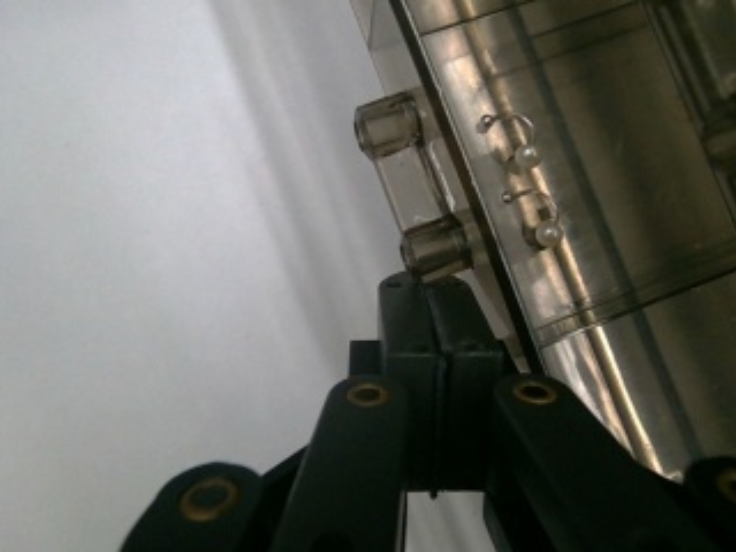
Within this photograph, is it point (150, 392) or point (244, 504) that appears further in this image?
point (150, 392)

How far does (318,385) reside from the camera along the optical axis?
143 mm

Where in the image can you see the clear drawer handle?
(405, 173)

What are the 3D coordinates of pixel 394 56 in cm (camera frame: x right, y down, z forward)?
(0.7, -5.7, 13.0)

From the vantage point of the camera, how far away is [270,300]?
14.4 centimetres

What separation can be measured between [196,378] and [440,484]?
8.6 centimetres

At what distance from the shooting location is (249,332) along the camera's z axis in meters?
0.143

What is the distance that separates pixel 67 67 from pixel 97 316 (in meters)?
0.073

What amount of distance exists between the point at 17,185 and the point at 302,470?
0.135 metres

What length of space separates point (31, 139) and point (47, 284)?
42 millimetres

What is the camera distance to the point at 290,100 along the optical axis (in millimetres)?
148

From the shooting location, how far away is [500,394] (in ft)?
0.235

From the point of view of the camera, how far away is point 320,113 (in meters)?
0.148

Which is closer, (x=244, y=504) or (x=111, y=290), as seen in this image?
(x=244, y=504)

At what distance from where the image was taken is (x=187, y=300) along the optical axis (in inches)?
5.63

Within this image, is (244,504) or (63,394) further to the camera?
(63,394)

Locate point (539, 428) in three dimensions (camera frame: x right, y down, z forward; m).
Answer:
(0.022, 0.020, 0.064)

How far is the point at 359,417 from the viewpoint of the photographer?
0.067 metres
